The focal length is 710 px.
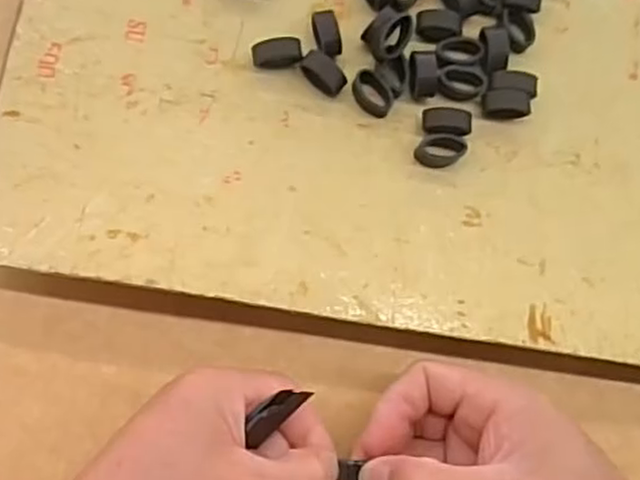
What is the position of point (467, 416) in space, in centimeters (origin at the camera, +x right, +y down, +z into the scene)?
(5.7, 7.0, 29.0)

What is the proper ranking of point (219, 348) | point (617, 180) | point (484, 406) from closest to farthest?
point (484, 406)
point (219, 348)
point (617, 180)

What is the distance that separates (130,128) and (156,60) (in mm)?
36

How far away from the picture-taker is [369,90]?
0.334m

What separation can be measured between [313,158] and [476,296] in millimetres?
94

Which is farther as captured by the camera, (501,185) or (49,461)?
(501,185)

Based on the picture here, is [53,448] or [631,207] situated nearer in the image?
[53,448]

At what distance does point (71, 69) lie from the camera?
1.033ft

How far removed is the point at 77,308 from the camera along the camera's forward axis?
31.2 centimetres

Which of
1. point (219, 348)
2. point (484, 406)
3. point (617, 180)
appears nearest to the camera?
point (484, 406)

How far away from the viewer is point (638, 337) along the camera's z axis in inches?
13.03

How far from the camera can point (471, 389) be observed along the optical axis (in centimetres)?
29.0

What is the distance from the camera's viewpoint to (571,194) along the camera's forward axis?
34.6 centimetres

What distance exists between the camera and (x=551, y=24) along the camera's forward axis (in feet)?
1.194

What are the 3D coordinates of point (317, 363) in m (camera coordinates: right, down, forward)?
(-0.002, 0.057, 0.328)

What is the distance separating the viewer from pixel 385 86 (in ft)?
1.090

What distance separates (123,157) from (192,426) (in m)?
0.126

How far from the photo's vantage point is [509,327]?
32.0cm

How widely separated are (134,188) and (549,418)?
0.190 meters

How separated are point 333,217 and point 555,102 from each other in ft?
0.396

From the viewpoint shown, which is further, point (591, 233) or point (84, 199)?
point (591, 233)

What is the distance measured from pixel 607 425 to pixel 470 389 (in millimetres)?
94

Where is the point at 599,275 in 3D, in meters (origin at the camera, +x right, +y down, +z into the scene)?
(0.123, 0.016, 0.336)
